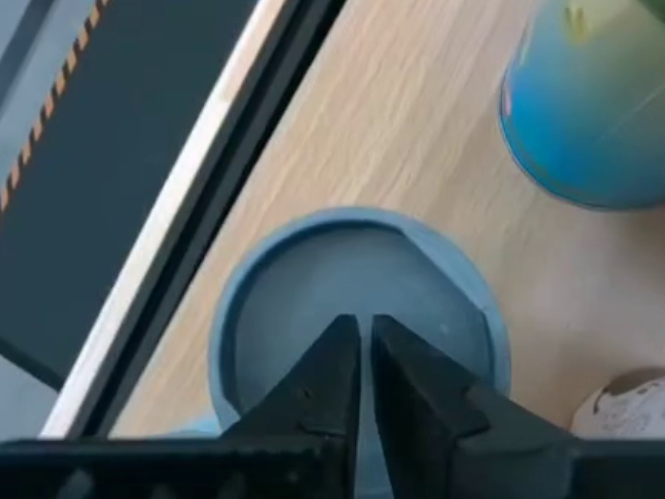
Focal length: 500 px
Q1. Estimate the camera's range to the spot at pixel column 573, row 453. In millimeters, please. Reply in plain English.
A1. 36 millimetres, roughly.

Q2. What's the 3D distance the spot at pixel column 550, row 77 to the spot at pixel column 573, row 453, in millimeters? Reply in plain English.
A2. They're about 96 millimetres apart.

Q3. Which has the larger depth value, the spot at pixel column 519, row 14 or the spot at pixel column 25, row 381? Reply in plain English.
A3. The spot at pixel column 25, row 381, I'd say.

